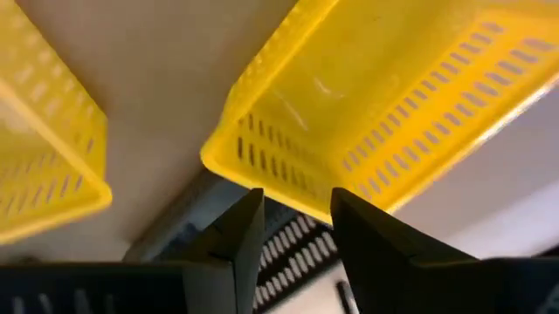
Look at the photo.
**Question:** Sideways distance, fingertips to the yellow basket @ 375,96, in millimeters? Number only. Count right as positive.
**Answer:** 51

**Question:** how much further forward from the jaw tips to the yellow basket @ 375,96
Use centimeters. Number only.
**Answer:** 8.7

